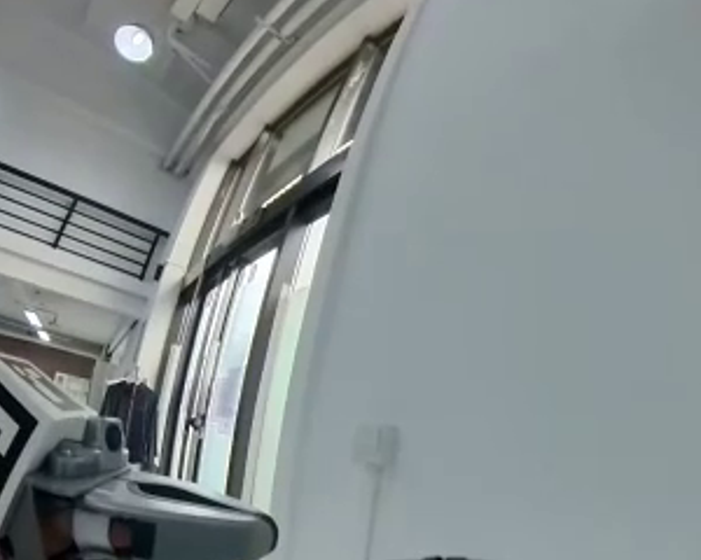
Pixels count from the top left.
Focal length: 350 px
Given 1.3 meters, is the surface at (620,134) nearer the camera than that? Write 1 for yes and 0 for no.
1
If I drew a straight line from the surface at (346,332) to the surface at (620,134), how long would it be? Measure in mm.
approximately 742 millimeters
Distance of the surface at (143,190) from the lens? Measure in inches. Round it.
approximately 207 inches
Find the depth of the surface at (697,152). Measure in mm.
approximately 417 millimeters
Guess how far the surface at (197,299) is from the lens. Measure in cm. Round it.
approximately 331 centimeters
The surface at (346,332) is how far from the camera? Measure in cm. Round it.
approximately 89 centimeters
